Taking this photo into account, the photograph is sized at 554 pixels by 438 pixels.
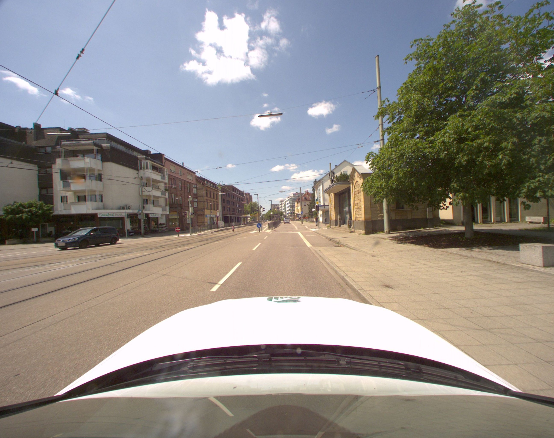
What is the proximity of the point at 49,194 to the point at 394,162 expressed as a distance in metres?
40.9

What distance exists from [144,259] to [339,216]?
728 inches

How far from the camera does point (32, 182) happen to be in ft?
89.7

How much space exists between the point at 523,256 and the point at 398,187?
185 inches

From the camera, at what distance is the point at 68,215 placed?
2772cm

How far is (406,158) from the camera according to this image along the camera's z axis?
8078mm

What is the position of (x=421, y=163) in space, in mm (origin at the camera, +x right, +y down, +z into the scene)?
(5560, -2134, 8202)

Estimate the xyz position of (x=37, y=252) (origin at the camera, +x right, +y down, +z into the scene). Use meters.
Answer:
(-17.40, 2.45, 14.83)

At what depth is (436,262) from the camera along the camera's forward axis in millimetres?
6070

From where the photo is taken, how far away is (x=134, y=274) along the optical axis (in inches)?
252

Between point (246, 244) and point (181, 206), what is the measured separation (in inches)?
1401

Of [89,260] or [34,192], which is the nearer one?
[89,260]

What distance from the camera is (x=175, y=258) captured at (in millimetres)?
9000

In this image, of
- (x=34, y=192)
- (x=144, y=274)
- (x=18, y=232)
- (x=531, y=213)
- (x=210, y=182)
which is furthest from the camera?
(x=210, y=182)

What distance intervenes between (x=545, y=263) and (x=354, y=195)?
12.8 metres

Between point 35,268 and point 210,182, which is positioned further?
point 210,182

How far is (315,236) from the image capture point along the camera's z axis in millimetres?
19067

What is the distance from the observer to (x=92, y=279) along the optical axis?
599 centimetres

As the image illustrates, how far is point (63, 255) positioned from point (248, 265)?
12.3 m

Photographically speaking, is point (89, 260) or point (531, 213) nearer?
point (89, 260)

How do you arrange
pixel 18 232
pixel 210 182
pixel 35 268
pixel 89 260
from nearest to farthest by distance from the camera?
1. pixel 35 268
2. pixel 89 260
3. pixel 18 232
4. pixel 210 182

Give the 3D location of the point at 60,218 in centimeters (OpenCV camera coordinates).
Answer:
(-2976, 5, 2801)

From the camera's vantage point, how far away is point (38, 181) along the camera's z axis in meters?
28.0
